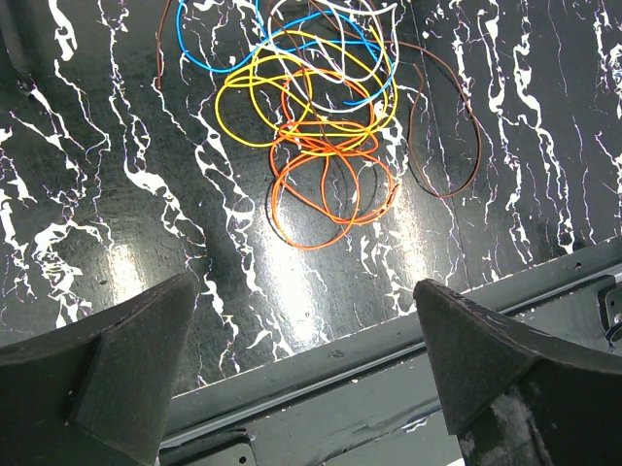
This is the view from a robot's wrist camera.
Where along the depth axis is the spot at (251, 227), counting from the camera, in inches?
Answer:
Its depth is about 12.7 in.
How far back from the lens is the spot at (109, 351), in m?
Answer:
Somewhere near 0.083 m.
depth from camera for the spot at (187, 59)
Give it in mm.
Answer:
It's 303 mm away.
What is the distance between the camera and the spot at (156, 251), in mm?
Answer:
The depth is 301 mm.
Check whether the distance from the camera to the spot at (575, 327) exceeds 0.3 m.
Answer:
yes
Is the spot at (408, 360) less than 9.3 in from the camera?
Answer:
no
